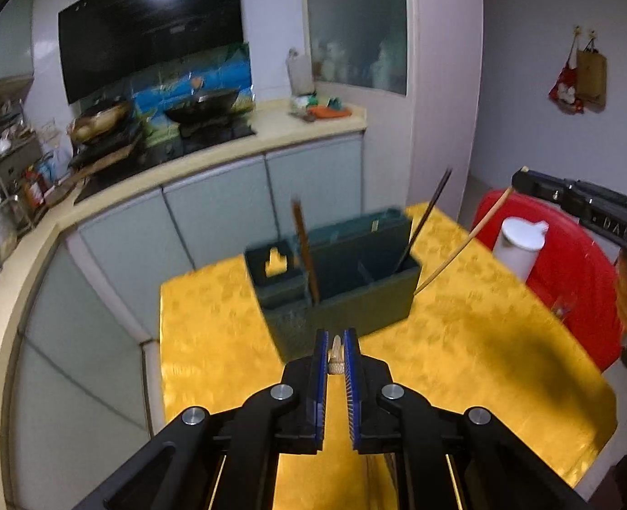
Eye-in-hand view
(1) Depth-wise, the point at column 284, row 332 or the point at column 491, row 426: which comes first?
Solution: point at column 491, row 426
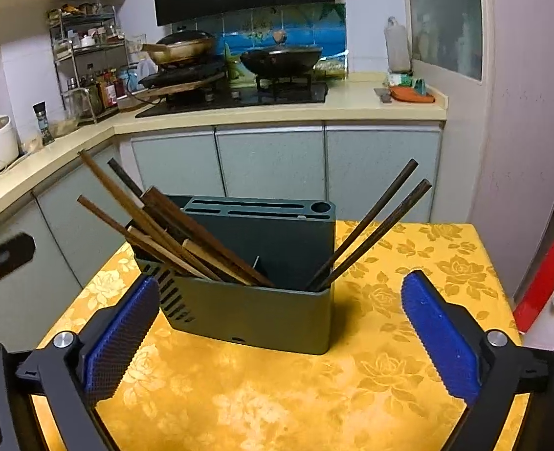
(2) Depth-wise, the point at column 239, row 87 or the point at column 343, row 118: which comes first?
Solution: point at column 343, row 118
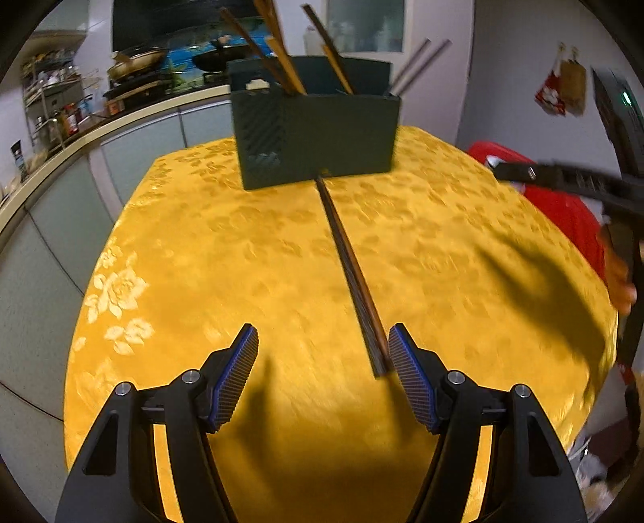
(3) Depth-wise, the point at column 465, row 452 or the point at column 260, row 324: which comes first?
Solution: point at column 465, row 452
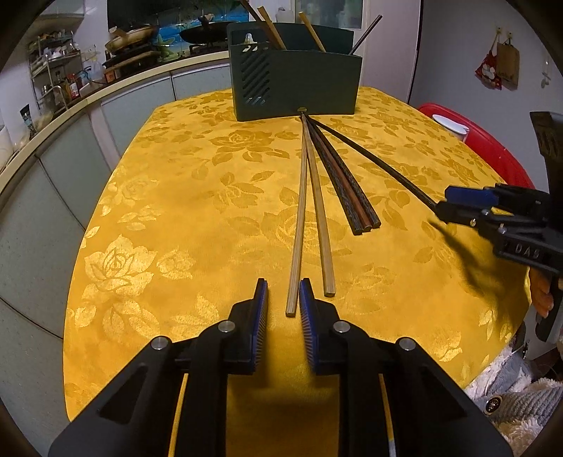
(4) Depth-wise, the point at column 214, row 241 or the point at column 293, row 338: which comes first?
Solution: point at column 293, row 338
